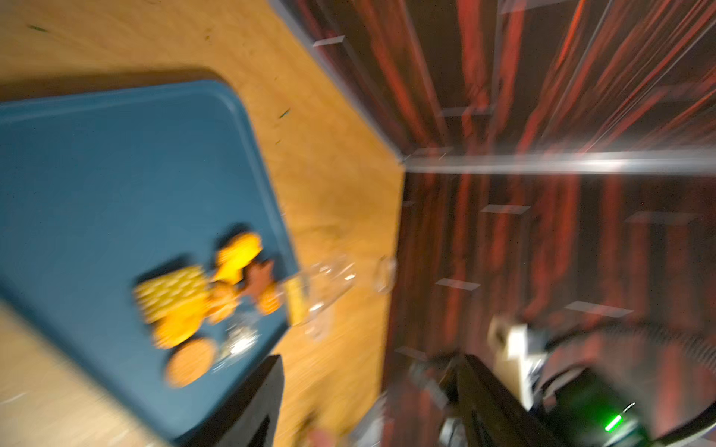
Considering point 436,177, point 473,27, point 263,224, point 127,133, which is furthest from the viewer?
point 436,177

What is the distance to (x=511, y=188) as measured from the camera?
2.420 feet

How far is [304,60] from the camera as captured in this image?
371mm

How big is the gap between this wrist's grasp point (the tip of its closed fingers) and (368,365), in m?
0.674

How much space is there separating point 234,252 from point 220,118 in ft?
0.437

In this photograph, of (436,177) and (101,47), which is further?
(436,177)

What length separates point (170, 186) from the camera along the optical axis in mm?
229

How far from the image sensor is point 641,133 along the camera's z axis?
0.557m

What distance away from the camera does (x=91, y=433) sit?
19.5cm

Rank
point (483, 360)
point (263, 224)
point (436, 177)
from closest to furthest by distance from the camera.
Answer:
point (263, 224), point (483, 360), point (436, 177)

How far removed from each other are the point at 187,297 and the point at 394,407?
0.786 metres

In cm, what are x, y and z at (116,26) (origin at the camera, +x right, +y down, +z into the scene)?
(-19.0, -14.2, 19.0)

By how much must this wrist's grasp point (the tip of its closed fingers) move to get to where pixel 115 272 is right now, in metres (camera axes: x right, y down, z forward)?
(-0.200, -0.016, 0.103)

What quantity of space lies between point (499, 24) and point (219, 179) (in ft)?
1.329

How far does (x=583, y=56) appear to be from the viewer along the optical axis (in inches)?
14.68

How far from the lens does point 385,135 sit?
2.249ft

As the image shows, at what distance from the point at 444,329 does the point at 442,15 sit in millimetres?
719

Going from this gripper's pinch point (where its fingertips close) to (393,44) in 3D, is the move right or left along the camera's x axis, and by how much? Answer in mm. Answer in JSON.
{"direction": "right", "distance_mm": 44}

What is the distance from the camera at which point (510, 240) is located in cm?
72.1

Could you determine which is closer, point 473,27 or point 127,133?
point 127,133

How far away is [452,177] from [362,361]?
0.578 metres

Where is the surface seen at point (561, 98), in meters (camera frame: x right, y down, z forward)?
(0.372, -0.229, 0.479)

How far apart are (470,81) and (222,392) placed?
589 mm

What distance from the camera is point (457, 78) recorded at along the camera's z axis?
0.460m

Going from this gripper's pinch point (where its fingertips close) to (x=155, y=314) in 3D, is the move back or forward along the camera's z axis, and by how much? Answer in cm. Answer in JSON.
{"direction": "forward", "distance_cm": 11.9}

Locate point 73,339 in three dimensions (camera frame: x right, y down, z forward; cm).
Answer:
(-21.2, 7.7, 18.1)

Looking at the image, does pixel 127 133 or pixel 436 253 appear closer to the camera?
pixel 127 133
